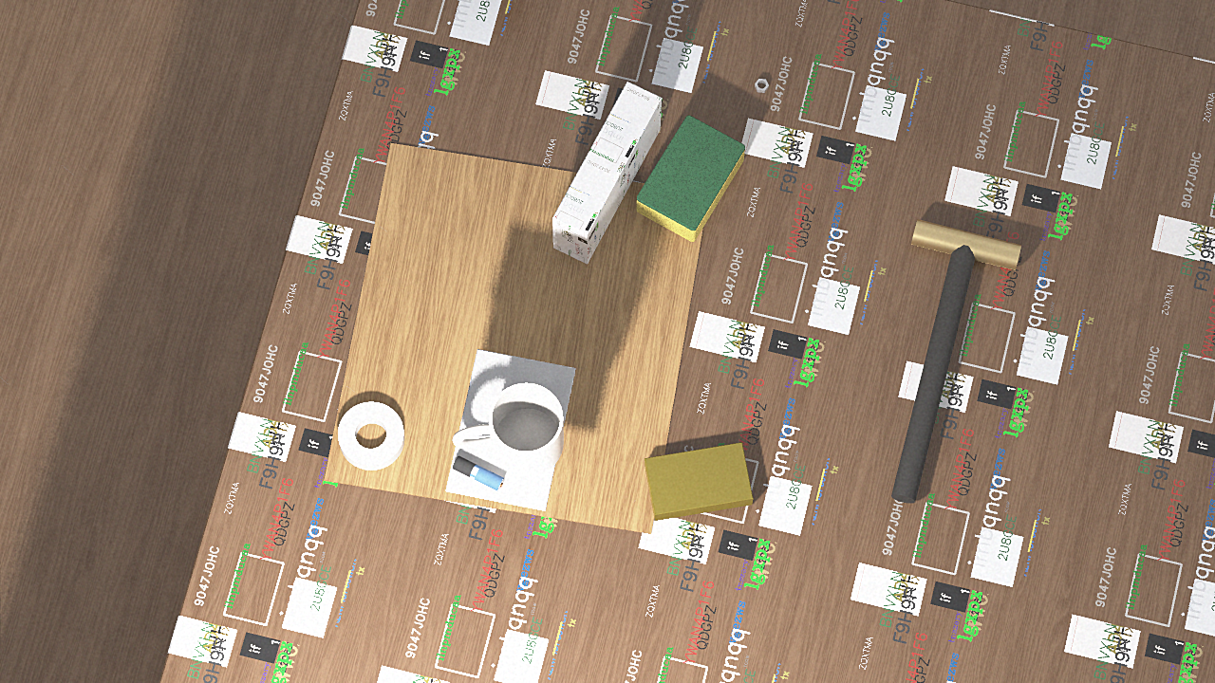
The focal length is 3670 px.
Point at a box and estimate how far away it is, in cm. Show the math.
Location: (607, 173)
Opposite edges: (563, 252), (650, 92)
Span in the image = √((650 − 563)² + (252 − 92)²) = 182 px
True span ≈ 18.6 cm
Distance from the camera = focal length × true span / span in the image = 3670 × 18.6 / 182 = 375.1 cm
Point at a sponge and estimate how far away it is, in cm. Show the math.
Location: (690, 178)
Opposite edges: (661, 225), (718, 131)
Span in the image = √((718 − 661)² + (225 − 131)²) = 110 px
True span ≈ 11.4 cm
Distance from the camera = focal length × true span / span in the image = 3670 × 11.4 / 110 = 380.3 cm
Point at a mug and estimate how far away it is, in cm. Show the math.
Location: (520, 430)
Opposite edges: (498, 463), (536, 385)
Span in the image = √((536 − 498)² + (463 − 385)²) = 87 px
True span ≈ 8.4 cm
Distance from the camera = focal length × true span / span in the image = 3670 × 8.4 / 87 = 354.3 cm
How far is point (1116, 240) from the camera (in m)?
3.79
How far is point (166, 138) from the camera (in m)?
4.50
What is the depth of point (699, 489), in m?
3.68
